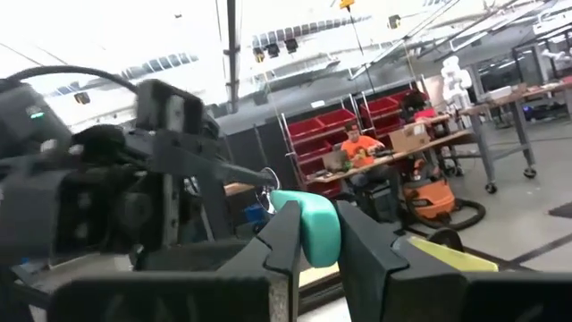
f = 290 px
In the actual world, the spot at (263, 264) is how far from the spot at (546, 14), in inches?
about 284.8 inches
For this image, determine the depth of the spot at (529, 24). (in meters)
about 5.127 meters
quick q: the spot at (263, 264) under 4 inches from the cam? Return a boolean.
true
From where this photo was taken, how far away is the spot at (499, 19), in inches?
about 195.7 inches
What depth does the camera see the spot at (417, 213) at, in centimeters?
about 290.2 centimeters
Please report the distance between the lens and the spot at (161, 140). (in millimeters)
about 183 millimeters
